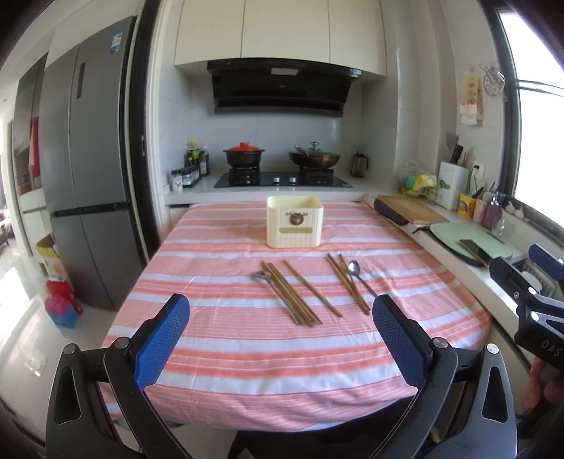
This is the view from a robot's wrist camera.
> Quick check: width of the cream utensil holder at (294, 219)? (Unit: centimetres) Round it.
It measures about 16 centimetres.
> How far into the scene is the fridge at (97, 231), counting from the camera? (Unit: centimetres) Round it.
92 centimetres.
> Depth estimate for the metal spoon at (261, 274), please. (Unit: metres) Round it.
The camera is 0.52 metres from the metal spoon at (261, 274).
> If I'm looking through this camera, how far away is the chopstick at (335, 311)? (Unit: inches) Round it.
The camera is 16 inches from the chopstick at (335, 311).
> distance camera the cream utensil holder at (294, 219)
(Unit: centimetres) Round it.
Roughly 60 centimetres.
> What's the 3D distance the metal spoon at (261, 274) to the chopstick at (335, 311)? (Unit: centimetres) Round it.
The distance is about 20 centimetres.
